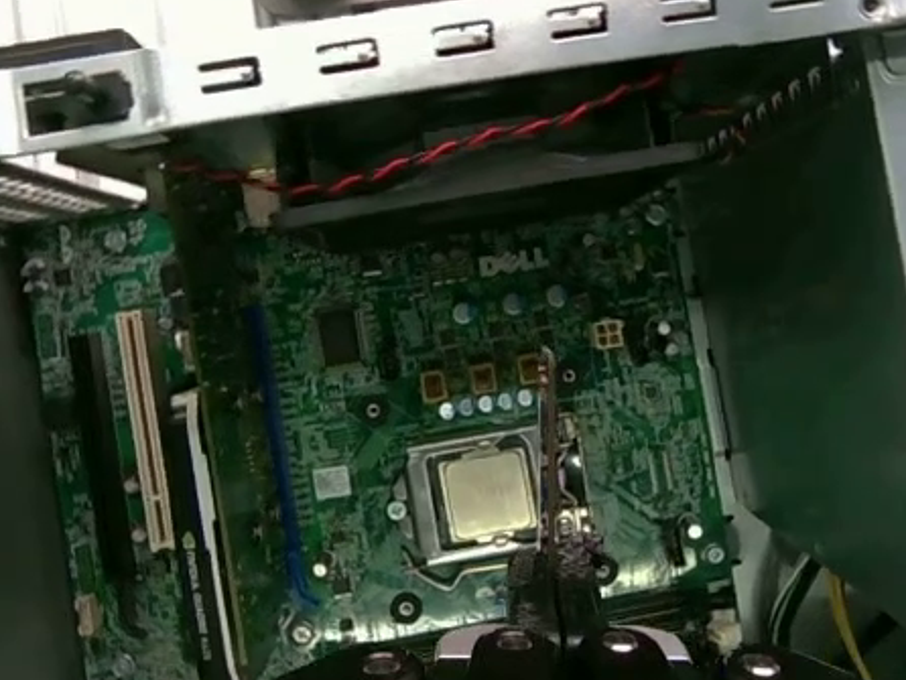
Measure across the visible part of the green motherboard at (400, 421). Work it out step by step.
True size: about 24.5 cm
Edges: (58, 475), (700, 374)
Size in pixels = sqrt((700 - 58)^2 + (475 - 374)^2) = 650 px
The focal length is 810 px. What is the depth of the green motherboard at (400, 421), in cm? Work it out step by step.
Distance from the camera = focal length * true size / size in pixels = 810 * 24.5 / 650 = 30.5 cm
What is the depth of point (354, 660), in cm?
11.2
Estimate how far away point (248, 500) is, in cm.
25.2
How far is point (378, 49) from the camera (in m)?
0.151
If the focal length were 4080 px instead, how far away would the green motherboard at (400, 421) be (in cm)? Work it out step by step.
Distance from the camera = focal length * true size / size in pixels = 4080 * 24.5 / 650 = 153.8 cm
